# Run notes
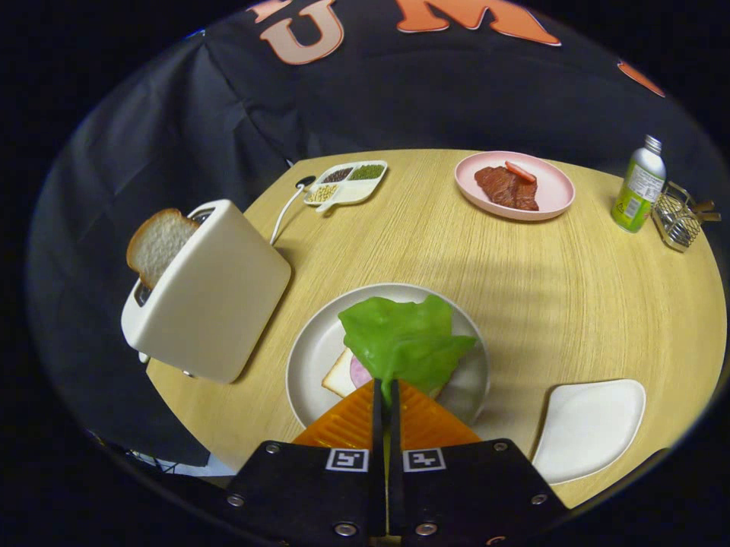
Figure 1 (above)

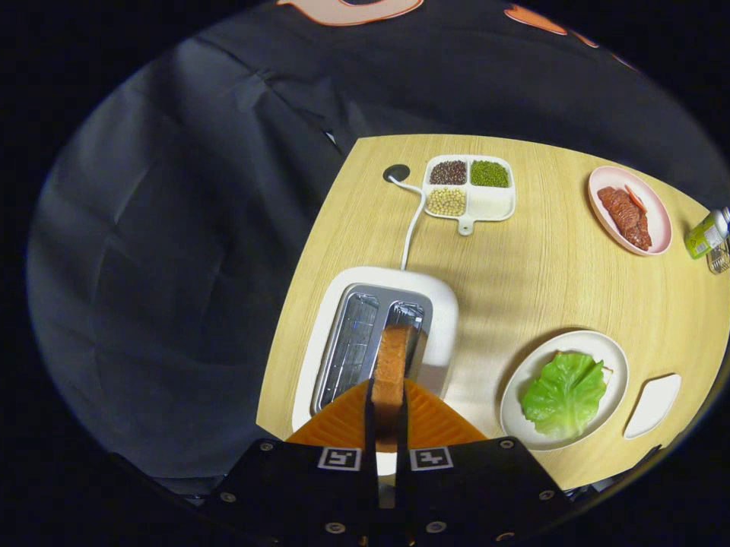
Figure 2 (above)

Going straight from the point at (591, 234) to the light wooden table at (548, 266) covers 0.11 m.
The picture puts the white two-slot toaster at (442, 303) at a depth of 0.19 m.
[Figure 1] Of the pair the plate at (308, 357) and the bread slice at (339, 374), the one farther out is the plate.
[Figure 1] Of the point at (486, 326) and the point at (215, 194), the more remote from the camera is the point at (215, 194).
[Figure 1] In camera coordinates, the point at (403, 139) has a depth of 0.62 m.
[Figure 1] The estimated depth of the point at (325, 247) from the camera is 0.38 m.
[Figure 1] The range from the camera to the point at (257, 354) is 0.30 m.
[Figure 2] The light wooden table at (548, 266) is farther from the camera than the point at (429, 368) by 0.12 m.
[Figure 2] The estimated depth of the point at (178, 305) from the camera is 0.57 m.
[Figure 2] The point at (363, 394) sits 0.12 m from the camera.
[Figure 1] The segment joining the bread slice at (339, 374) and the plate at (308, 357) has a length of 0.05 m.
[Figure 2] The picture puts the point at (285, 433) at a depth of 0.38 m.
